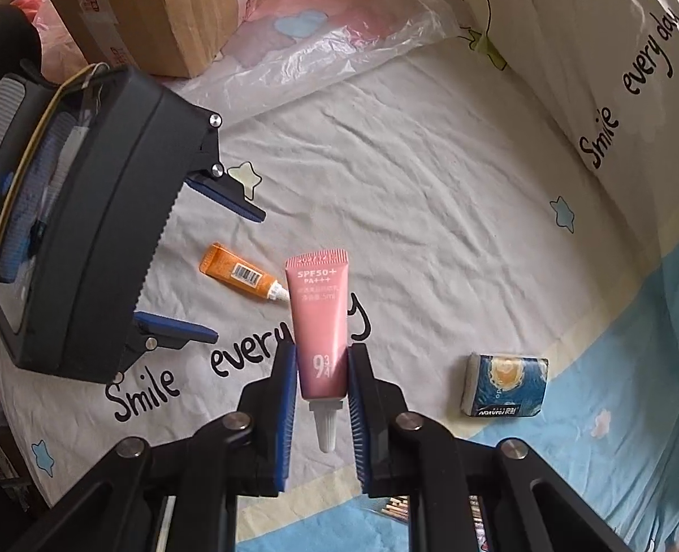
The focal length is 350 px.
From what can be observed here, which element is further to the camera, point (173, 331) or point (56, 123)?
point (173, 331)

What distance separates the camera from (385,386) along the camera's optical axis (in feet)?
0.33

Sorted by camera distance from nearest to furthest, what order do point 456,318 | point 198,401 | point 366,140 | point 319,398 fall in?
point 319,398 < point 198,401 < point 456,318 < point 366,140

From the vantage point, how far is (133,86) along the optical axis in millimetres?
63

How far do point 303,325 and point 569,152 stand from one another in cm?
33.2

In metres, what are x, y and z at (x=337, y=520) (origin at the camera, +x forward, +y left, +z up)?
(0.207, -0.001, -0.177)

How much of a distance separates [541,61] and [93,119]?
365 mm

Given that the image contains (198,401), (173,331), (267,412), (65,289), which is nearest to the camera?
(65,289)

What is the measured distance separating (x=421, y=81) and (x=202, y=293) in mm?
274

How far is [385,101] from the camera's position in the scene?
0.923ft

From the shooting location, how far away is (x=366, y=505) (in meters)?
0.21

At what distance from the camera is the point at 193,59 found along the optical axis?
0.834 feet

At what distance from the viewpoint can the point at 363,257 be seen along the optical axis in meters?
0.25

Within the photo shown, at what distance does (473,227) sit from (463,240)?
0.60 inches

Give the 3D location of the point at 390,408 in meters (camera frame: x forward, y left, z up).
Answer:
(0.088, -0.014, -0.036)

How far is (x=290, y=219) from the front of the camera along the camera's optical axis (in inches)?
9.91

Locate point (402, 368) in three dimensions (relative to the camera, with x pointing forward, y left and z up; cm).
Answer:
(23.4, -4.4, -6.5)

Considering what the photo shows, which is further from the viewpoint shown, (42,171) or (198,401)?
(198,401)

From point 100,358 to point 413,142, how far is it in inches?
10.71

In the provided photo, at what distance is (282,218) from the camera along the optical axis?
0.826ft

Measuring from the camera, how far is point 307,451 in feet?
0.71

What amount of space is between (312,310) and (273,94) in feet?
0.70
